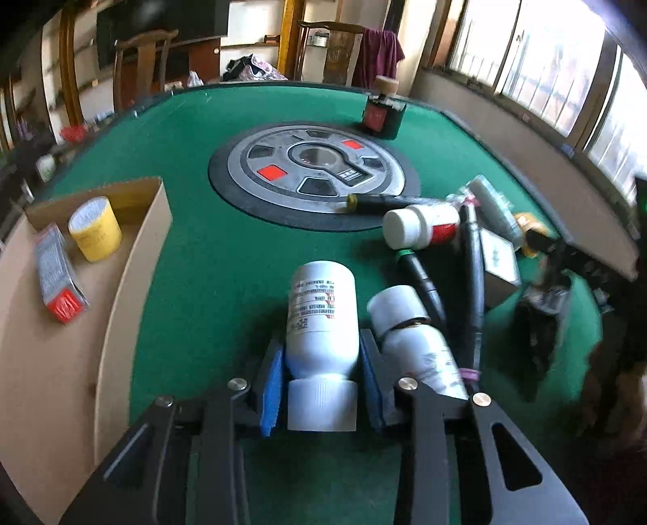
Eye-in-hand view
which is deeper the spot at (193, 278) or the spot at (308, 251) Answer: The spot at (308, 251)
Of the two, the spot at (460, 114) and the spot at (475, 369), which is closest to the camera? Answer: The spot at (475, 369)
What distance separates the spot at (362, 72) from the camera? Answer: 89.5 cm
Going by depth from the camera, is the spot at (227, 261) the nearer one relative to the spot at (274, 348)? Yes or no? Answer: No
